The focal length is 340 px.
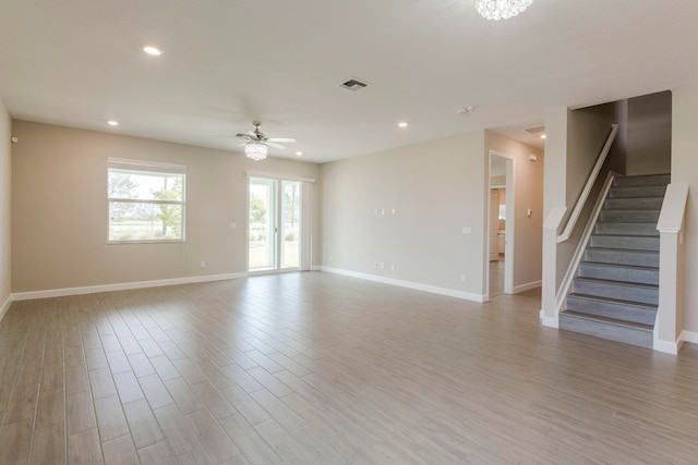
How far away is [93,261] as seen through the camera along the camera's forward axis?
5.76 metres

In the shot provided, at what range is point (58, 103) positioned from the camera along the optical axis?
14.3ft

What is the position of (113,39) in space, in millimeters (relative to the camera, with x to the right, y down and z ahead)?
(-1939, -1593, 2777)

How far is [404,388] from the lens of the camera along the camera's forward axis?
2607mm

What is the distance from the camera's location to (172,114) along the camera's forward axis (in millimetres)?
4762

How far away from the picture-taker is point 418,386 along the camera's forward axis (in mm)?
2643

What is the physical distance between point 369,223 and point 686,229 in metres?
4.97

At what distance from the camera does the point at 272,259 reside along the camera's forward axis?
816cm

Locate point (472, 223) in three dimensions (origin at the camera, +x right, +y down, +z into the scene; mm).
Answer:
(2021, -142, 5496)

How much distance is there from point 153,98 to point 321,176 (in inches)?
195

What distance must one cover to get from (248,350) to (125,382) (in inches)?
40.3

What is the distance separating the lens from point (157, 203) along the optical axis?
6.41 metres

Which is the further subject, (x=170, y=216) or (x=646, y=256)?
(x=170, y=216)

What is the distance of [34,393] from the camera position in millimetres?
2465

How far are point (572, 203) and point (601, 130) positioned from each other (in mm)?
1734

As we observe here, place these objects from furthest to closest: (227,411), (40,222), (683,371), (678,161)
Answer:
(40,222), (678,161), (683,371), (227,411)

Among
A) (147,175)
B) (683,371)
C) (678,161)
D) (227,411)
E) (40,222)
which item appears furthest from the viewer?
(147,175)

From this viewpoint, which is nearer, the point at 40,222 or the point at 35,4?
the point at 35,4

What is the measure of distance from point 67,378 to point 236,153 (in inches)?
214

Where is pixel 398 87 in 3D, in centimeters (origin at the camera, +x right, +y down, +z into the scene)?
(54, -159, 369)

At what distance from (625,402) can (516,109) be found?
3.45 meters

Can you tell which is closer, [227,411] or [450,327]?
[227,411]

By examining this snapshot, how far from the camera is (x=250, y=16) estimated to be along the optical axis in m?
2.45
